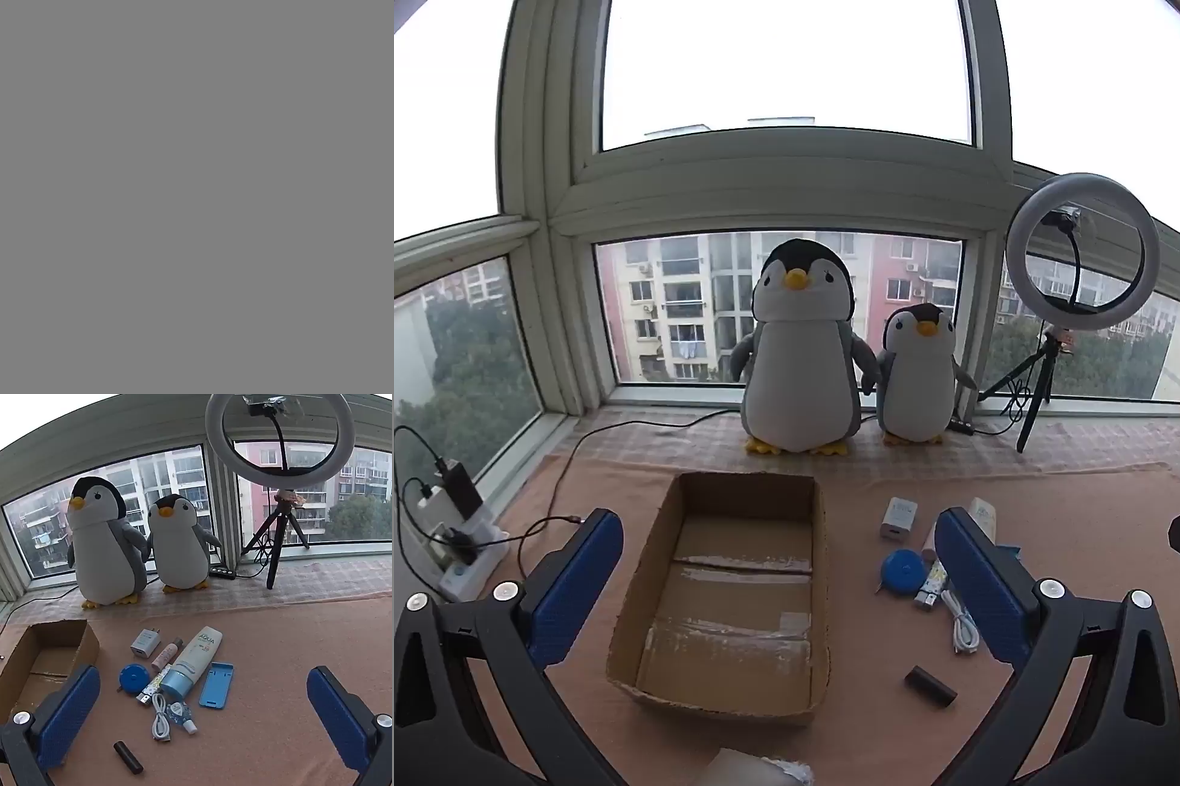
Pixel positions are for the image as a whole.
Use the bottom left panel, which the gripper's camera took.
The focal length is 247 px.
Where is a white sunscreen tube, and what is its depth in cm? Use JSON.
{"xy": [196, 660], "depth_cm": 37.0}
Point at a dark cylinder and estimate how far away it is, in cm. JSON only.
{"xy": [128, 757], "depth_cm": 26.2}
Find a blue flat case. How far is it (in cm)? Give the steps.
Pixel: (217, 684)
Endpoints: (204, 682), (229, 688)
Size in the image = sqrt((229 - 204)**2 + (688 - 682)**2) = 26 px
Real size ~ 3.9 cm
Depth = focal length * real size / size in the image = 247 * 3.9 / 26 = 37.0 cm
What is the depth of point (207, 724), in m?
0.307
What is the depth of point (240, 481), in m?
0.544
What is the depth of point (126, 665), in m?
0.412
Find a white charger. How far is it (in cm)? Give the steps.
Pixel: (144, 643)
Endpoints: (136, 655), (155, 630)
Size in the image = sqrt((155 - 136)**2 + (655 - 630)**2) = 31 px
Real size ~ 5.7 cm
Depth = focal length * real size / size in the image = 247 * 5.7 / 31 = 45.4 cm
